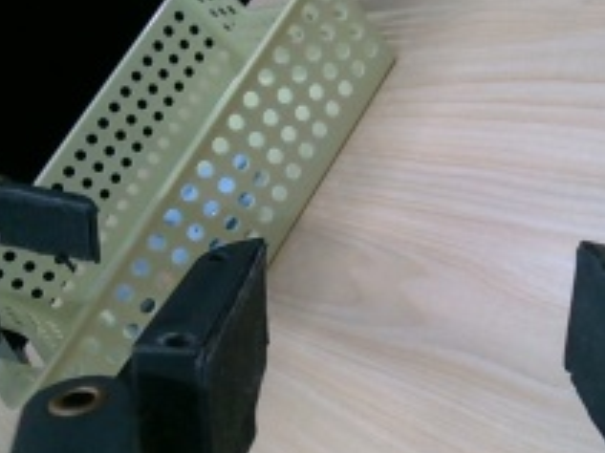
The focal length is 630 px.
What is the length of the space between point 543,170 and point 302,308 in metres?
0.141

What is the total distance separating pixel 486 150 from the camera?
0.978ft

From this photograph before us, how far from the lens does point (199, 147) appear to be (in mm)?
321

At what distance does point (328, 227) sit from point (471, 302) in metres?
0.115

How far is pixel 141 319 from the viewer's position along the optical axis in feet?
1.072

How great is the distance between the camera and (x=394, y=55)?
1.280 feet

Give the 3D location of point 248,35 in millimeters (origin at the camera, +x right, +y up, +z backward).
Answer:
(-42, 152, -505)

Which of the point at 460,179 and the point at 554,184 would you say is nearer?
the point at 554,184

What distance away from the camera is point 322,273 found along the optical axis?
0.333m

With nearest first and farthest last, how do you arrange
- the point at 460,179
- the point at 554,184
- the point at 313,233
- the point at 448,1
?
the point at 554,184
the point at 460,179
the point at 313,233
the point at 448,1

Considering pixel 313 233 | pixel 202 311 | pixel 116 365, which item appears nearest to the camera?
pixel 202 311

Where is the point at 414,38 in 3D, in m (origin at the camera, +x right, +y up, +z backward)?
(0.072, 0.119, -0.394)

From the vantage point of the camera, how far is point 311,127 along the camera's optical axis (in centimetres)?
36.3

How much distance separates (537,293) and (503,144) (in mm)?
86

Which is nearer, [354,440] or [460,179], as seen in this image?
[354,440]

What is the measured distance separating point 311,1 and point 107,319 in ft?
0.656

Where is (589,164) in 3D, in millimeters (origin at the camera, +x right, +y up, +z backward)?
(120, 26, -252)

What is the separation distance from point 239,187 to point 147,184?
0.643ft

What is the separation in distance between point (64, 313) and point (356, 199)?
27.0 cm

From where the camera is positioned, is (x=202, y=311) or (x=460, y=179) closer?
(x=202, y=311)

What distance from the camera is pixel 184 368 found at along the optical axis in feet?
0.229

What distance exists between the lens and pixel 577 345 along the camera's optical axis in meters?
0.094

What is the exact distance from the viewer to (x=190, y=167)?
1.052 ft
